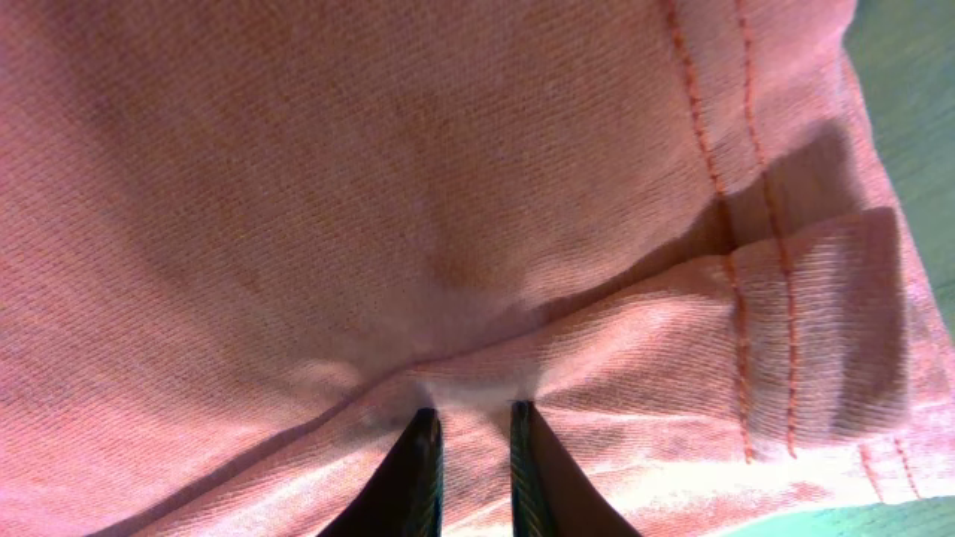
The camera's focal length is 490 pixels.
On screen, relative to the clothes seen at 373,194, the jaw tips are lower.
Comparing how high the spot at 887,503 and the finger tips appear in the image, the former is lower.
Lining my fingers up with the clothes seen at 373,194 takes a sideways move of 0.014 m left.
